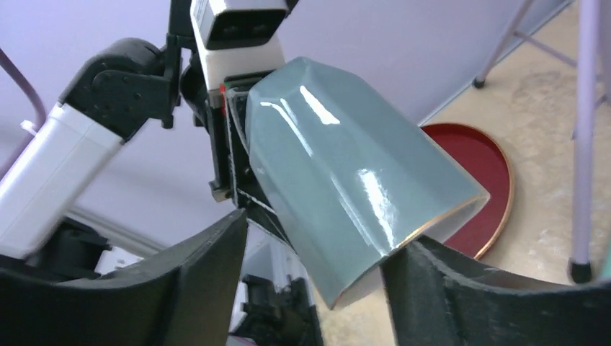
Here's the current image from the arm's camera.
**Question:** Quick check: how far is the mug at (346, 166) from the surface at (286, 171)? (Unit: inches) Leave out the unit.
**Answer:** 1.3

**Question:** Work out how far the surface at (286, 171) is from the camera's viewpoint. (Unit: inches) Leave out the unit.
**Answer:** 5.9

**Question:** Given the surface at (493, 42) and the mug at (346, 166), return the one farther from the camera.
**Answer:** surface at (493, 42)

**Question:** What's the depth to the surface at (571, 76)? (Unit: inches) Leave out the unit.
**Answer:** 17.9

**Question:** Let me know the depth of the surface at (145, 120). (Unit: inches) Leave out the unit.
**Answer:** 10.2

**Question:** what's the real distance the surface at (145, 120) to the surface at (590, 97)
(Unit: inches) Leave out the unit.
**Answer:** 15.2

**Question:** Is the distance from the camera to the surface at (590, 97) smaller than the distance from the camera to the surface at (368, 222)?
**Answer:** no

